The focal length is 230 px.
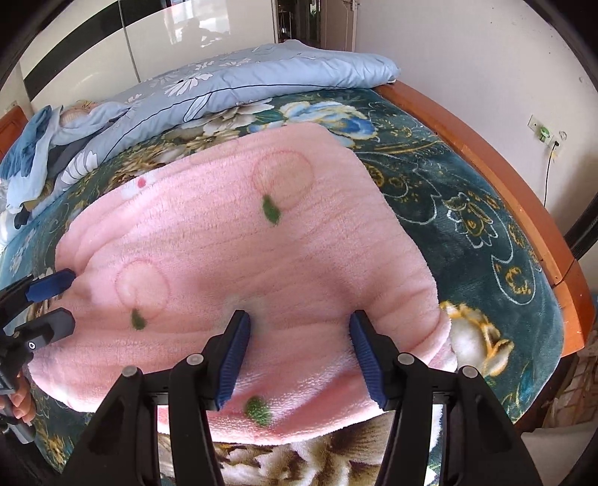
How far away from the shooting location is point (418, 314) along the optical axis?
0.320 feet

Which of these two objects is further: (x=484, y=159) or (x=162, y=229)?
(x=484, y=159)

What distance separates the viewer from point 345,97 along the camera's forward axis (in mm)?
391

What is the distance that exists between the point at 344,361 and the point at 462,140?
43.8 centimetres

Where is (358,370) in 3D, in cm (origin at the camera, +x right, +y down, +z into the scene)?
(2.7, 5.2, 9.4)

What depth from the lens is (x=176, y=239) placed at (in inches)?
4.97

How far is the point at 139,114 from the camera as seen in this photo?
33.7 cm

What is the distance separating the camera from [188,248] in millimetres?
125

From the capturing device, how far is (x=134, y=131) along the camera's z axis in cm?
33.9

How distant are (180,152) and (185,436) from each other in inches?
15.55

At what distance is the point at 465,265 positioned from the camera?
17.5cm

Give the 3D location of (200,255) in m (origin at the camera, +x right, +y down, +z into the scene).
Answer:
(-0.056, -0.001, 0.124)

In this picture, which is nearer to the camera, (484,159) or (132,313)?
(132,313)

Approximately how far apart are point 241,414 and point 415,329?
90 mm

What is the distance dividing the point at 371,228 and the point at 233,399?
0.370 feet

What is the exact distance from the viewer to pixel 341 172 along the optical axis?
0.14 m

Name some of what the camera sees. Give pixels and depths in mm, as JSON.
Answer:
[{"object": "bed", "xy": [486, 232], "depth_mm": 194}, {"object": "pink fleece garment", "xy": [261, 243], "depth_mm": 127}]
